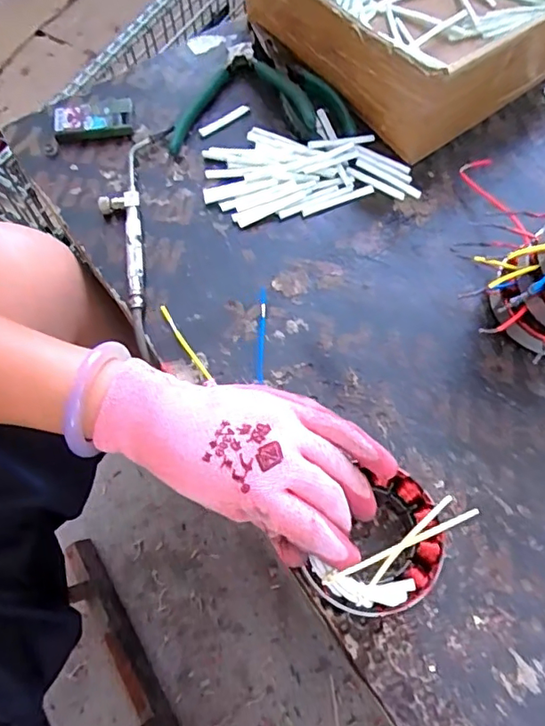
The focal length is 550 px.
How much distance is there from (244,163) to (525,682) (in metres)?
0.42

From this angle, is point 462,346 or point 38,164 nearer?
point 462,346

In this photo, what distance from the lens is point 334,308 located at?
0.42 metres

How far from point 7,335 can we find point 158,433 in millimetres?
111

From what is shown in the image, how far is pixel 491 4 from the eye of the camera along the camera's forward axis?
0.54 metres

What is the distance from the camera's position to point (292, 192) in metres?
0.45

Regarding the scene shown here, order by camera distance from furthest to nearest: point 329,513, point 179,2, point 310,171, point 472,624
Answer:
point 179,2 → point 310,171 → point 472,624 → point 329,513

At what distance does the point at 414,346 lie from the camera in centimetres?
40.5

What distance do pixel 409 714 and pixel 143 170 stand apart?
44.1cm

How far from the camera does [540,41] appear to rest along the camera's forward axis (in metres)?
0.42

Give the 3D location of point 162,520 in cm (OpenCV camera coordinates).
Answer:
(-18.4, 26.5, 91.5)

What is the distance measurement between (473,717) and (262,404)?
0.707 ft

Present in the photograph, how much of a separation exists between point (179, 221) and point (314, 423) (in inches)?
8.94

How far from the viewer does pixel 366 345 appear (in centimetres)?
40.4

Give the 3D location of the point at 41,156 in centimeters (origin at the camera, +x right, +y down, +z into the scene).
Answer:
(-20.2, -18.1, 47.8)

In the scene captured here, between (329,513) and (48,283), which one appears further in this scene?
(48,283)

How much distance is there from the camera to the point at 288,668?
0.82 metres

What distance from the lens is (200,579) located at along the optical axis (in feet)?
2.85

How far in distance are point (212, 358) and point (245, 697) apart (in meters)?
0.64

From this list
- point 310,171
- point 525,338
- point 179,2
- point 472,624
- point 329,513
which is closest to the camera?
point 329,513

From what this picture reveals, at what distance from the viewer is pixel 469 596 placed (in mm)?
337

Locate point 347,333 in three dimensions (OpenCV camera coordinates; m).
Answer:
(0.056, -0.022, 0.408)

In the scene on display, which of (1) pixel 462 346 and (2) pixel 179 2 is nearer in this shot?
(1) pixel 462 346
